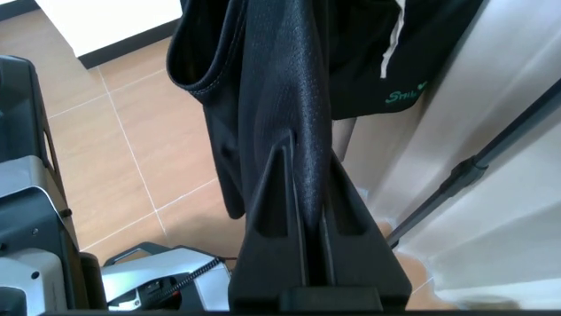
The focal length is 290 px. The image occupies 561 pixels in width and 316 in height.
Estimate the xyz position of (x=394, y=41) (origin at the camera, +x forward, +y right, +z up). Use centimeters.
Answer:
(46.2, 18.6, 19.0)

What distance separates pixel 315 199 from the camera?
0.096 m

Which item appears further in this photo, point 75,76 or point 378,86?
point 75,76

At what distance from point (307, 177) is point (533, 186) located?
71.5 cm

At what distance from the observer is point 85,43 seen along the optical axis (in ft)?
5.254

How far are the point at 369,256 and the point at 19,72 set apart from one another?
544 mm

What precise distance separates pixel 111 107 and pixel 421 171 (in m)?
1.494

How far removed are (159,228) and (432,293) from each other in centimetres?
108.0

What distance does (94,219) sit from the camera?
118.0 centimetres

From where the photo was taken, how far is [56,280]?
0.971 ft

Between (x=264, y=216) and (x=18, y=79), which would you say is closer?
(x=264, y=216)

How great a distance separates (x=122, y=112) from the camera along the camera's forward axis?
1.472 metres

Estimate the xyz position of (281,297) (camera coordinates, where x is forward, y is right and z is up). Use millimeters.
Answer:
(70, 0, -35)

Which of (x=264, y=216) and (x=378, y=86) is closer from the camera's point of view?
(x=264, y=216)

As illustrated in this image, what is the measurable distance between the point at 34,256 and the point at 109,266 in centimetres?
67.8

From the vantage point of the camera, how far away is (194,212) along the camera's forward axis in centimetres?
119.7

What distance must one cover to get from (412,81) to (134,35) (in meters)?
1.697

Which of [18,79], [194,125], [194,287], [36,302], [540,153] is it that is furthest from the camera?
[194,125]

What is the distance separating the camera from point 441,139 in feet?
2.295

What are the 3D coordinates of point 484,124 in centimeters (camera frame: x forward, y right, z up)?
(59.4, 42.8, 7.0)

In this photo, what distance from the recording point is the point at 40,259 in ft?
0.992

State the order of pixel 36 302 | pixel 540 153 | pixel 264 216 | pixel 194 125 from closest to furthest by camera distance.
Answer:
1. pixel 264 216
2. pixel 36 302
3. pixel 540 153
4. pixel 194 125

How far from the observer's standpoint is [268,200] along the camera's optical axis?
0.324ft
